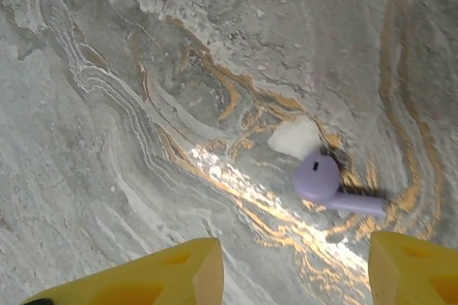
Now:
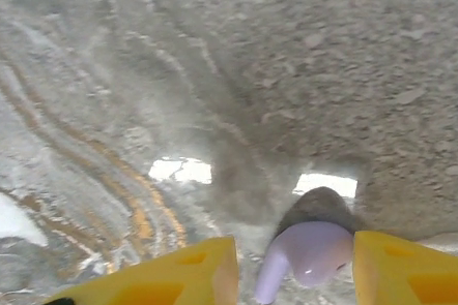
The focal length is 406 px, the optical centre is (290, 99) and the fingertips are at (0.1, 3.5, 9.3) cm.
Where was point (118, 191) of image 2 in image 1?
[411, 166]
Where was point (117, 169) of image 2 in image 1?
[424, 150]
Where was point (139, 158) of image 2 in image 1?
[449, 152]
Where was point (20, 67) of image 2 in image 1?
[409, 50]
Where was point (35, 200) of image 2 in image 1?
[338, 140]
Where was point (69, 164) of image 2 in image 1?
[388, 129]
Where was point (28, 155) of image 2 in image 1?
[361, 108]
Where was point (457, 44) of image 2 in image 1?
out of view
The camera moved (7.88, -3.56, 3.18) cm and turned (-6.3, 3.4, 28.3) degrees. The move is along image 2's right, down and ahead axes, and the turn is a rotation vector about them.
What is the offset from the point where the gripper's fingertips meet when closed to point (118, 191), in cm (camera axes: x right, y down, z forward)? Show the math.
In image 1: (411, 166)
Lens distortion: small
Without the rotation = (411, 166) rotated by (6.3, -3.4, -28.3) degrees = (392, 64)
Parallax in x = 392 − 118 = 274 px
Pixels from centre = 392 − 290 = 102 px
Depth = (focal length × move right − pixels from centre × move ahead) ÷ parallax = (406 × 7.88 − 102 × 3.18) ÷ 274 = (3199.28 − 324.36) ÷ 274 = 2874.92 ÷ 274 = 10.5 cm
Right of the camera = (x − centre x) × depth ÷ focal length = (118 − 290) × 10.5 ÷ 406 = -4.4 cm
Down from the camera = (y − centre y) × depth ÷ focal length = (191 − 99) × 10.5 ÷ 406 = 2.4 cm
Offset = (right, down, depth) − fingertips = (-4.4, 2.4, 10.5) − (0.1, 3.5, 9.3) = (-4.5, -1.1, 1.2) cm
Between the fingers? no
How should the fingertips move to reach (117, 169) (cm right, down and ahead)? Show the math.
In image 1: (424, 150)
Lens distortion: small
Without the rotation = (424, 150) rotated by (6.3, -3.4, -28.3) degrees = (396, 44)
Parallax in x = 396 − 117 = 279 px
Pixels from centre = 396 − 290 = 106 px
Depth = (focal length × move right − pixels from centre × move ahead) ÷ parallax = (406 × 7.88 − 106 × 3.18) ÷ 279 = (3199.28 − 337.08) ÷ 279 = 2862.2 ÷ 279 = 10.3 cm
Right of the camera = (x − centre x) × depth ÷ focal length = (117 − 290) × 10.3 ÷ 406 = -4.4 cm
Down from the camera = (y − centre y) × depth ÷ focal length = (169 − 99) × 10.3 ÷ 406 = 1.8 cm
Offset = (right, down, depth) − fingertips = (-4.4, 1.8, 10.3) − (0.1, 3.5, 9.3) = (-4.5, -1.7, 1.0) cm
Between the fingers? no
